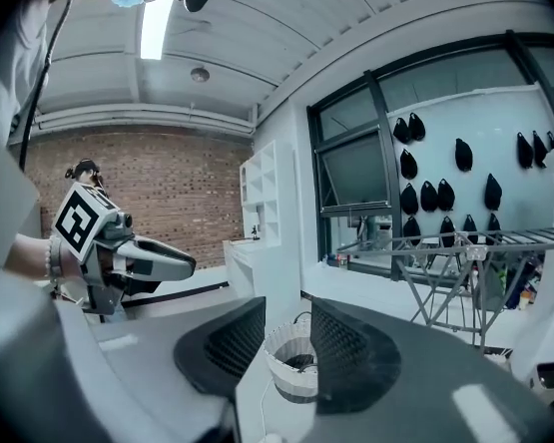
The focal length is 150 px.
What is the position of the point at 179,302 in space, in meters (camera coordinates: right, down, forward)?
(-1.293, 1.058, 1.671)

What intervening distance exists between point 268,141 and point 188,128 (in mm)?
1260

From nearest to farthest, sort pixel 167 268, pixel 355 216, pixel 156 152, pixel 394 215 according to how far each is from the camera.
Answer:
1. pixel 167 268
2. pixel 394 215
3. pixel 355 216
4. pixel 156 152

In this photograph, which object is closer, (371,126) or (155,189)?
(371,126)

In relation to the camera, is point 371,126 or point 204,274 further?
point 204,274

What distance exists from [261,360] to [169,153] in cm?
259.0

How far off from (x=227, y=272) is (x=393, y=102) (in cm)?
300.5

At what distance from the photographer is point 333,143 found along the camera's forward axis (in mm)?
1552

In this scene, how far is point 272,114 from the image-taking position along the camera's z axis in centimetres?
207.6

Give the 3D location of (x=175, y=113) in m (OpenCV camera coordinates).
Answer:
(-1.359, -1.416, 1.544)

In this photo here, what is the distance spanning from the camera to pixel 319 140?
6.077 feet

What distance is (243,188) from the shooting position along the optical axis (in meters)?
2.26

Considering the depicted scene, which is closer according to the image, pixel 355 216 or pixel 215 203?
pixel 355 216

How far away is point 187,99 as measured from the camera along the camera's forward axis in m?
1.71

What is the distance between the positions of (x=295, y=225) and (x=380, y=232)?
894 mm

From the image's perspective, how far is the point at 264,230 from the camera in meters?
1.93

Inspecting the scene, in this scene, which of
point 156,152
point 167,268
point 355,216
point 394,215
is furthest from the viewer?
point 156,152

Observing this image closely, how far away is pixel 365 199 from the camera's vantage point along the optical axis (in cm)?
147.2

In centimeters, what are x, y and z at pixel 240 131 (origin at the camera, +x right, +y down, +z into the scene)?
(-60.6, -144.7, 220.5)

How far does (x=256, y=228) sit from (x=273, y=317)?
112.3 cm

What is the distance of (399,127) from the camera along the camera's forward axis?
0.98 metres

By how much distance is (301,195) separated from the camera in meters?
1.69

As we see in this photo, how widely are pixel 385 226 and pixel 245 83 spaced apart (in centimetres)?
247.5
